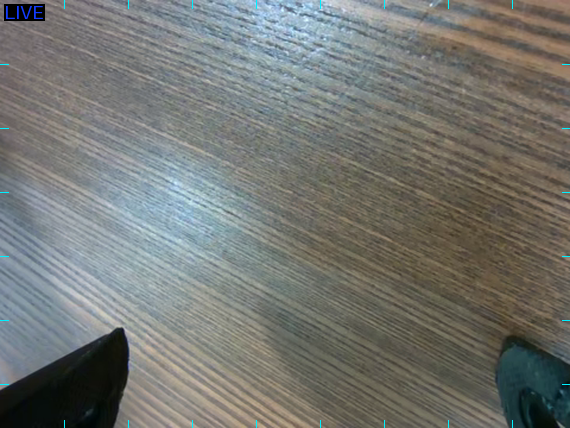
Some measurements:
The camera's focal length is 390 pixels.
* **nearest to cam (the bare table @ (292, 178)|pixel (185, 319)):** The bare table @ (292, 178).
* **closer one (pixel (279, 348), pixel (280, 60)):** Pixel (280, 60).
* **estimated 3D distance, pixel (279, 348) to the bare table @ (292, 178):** 5.9 centimetres.
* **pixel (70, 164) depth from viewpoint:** 14.5 centimetres.
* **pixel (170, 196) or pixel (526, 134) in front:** Pixel (526, 134).
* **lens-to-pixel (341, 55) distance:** 8.7 centimetres.
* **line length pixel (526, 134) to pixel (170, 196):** 10.1 centimetres.
